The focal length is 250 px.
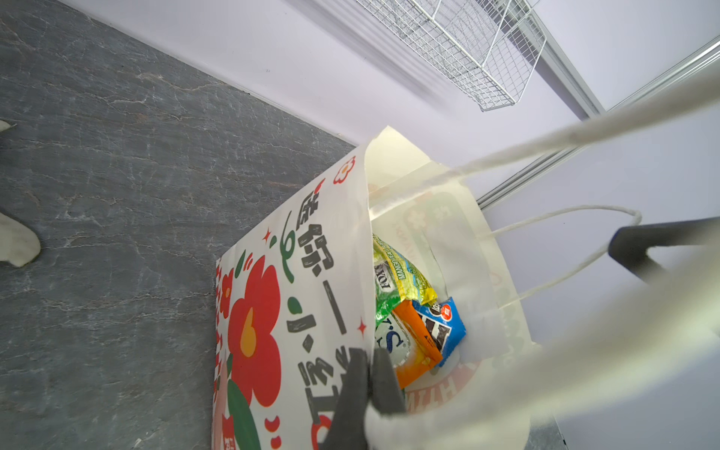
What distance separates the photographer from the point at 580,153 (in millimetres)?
732

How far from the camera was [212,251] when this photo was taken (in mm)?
331

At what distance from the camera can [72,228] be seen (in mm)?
263

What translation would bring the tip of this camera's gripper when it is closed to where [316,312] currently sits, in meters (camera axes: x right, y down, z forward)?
(-0.024, -0.007, 0.036)

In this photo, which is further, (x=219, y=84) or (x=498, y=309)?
(x=219, y=84)

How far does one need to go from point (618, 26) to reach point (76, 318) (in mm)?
932

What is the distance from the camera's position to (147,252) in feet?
0.95

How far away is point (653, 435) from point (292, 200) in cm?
82.1

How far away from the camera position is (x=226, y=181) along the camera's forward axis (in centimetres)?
38.8

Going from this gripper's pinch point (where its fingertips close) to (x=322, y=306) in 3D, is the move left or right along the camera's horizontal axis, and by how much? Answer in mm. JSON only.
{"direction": "left", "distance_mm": 20}

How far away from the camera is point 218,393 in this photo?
22.8 cm

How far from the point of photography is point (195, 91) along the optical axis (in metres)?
0.43

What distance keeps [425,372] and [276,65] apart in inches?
21.70

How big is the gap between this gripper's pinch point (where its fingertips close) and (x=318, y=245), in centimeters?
6.6

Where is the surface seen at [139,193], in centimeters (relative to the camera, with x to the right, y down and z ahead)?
(-27.9, -3.2, 31.4)

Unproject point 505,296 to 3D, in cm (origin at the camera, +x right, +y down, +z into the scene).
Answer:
(12.9, 6.4, 23.2)

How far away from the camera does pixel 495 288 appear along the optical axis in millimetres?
234

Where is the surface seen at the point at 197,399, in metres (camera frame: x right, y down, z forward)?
(-0.170, 0.169, 0.257)

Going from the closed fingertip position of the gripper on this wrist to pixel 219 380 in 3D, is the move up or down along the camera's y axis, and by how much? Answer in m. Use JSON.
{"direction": "down", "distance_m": 0.087}

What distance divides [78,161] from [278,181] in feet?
0.77

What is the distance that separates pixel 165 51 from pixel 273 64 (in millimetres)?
180

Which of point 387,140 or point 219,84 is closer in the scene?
point 387,140

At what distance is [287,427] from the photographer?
13.1 cm

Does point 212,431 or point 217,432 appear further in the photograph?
point 212,431

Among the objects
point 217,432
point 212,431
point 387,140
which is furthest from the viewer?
point 212,431

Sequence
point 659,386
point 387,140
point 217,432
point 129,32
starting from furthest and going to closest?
point 659,386 > point 129,32 > point 217,432 > point 387,140

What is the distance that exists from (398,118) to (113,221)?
55.7 centimetres
